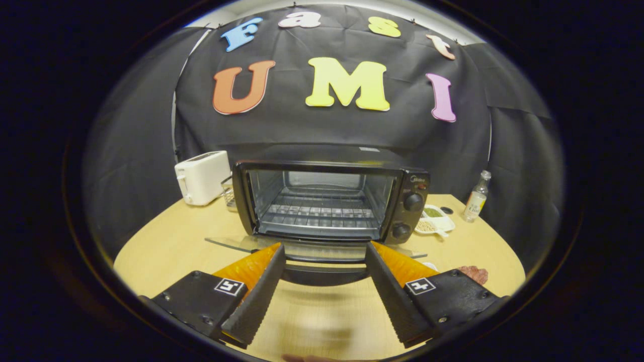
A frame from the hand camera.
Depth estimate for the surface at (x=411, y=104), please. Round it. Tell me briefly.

It's about 0.55 m away.

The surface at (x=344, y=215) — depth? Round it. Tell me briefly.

Somewhere near 0.36 m.

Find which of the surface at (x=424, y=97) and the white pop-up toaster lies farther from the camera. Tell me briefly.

The surface at (x=424, y=97), by depth.

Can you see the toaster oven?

yes

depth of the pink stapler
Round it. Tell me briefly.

I can't see the pink stapler here.

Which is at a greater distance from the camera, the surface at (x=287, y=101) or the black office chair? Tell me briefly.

I don't see any black office chair in this image.

